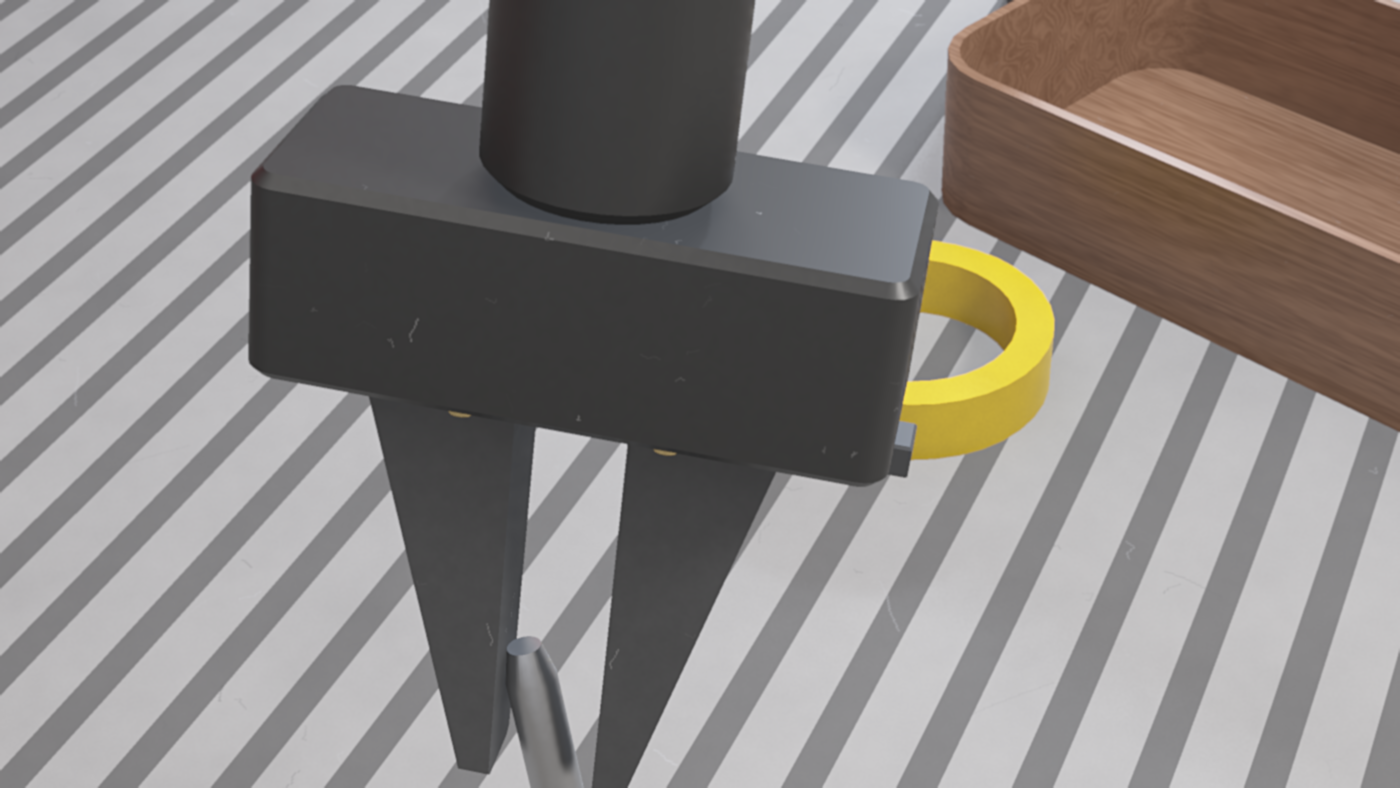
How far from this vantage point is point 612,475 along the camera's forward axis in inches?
31.02

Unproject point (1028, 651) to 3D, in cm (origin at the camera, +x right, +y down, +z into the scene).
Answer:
(10.2, 8.0, 71.4)

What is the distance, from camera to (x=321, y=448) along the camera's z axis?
804 millimetres

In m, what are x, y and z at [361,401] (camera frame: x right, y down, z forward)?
(-0.121, 0.003, 0.825)

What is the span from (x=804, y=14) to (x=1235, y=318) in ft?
1.00

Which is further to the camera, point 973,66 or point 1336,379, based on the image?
point 973,66

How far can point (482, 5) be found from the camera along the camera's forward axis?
1068 millimetres

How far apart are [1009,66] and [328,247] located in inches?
23.97

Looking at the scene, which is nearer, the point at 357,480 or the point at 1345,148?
the point at 357,480

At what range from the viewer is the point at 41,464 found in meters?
0.80

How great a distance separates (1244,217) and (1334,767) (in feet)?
0.71

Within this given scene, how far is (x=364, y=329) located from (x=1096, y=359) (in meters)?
0.51

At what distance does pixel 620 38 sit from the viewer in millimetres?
336

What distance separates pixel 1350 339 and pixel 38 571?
0.45 metres

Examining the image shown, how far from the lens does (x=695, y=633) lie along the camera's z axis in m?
0.40

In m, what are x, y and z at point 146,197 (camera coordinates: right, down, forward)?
(-0.225, -0.080, 0.939)

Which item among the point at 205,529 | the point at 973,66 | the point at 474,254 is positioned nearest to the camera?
the point at 474,254

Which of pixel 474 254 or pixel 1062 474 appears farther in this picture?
pixel 1062 474

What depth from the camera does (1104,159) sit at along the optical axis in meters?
0.84

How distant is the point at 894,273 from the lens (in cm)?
35.0

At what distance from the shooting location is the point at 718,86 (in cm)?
34.7

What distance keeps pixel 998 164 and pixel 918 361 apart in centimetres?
9.4

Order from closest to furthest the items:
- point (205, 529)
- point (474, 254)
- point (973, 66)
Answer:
point (474, 254)
point (205, 529)
point (973, 66)
